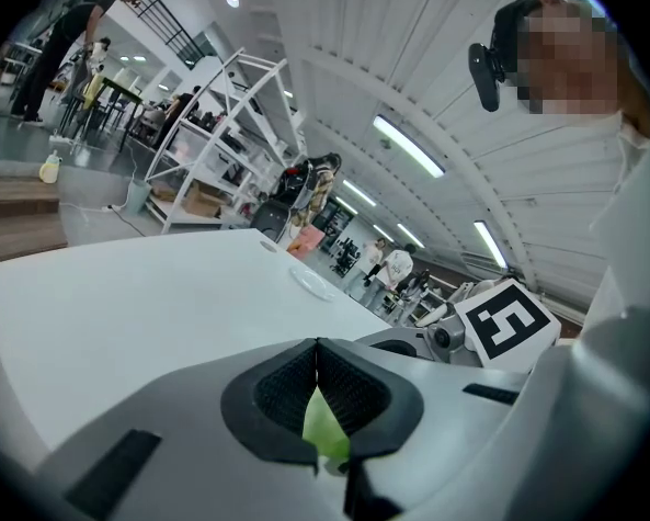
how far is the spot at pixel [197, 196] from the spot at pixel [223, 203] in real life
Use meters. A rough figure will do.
My estimate is 0.4 metres.
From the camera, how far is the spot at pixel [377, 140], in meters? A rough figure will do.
Its depth is about 2.7 metres.
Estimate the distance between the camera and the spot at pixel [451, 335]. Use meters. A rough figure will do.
Somewhere near 0.1 metres.
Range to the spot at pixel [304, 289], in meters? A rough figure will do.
Roughly 0.4 metres from the viewpoint.
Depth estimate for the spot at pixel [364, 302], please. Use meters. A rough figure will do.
Approximately 2.9 metres.
